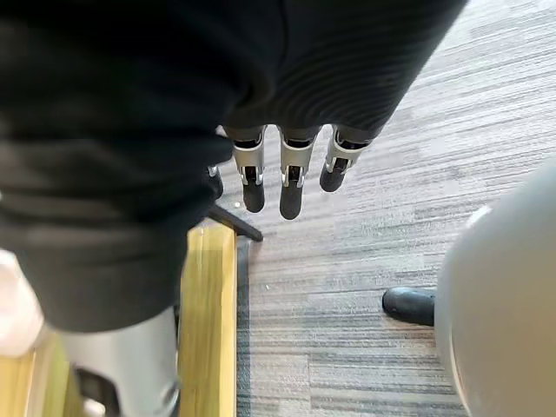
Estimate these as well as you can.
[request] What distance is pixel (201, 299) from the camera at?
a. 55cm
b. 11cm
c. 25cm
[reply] a.
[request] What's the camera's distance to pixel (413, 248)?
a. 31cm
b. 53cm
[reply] b.
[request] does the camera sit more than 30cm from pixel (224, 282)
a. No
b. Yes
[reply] b.
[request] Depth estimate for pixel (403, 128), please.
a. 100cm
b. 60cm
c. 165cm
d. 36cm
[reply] b.
